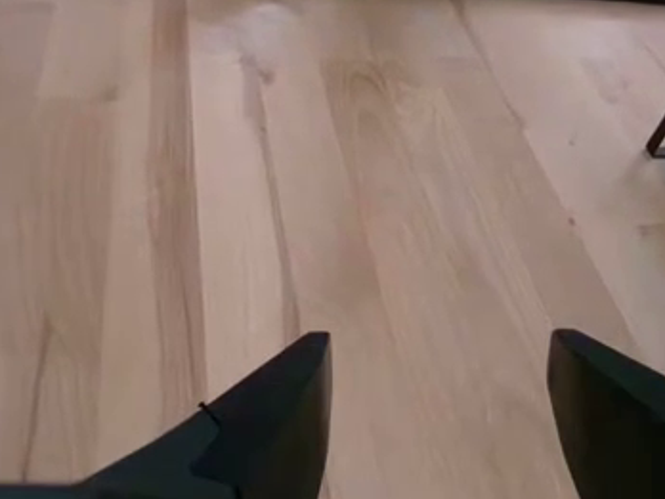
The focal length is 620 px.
farthest of point (209,369) and point (350,111):
Point (350,111).
point (180,0) depth (from camera):
494 mm.
farther item, point (58,425) vs point (599,306):
Point (599,306).
3D dist point (58,425) to point (599,306):
286 mm.
depth at point (436,48):
503 mm.
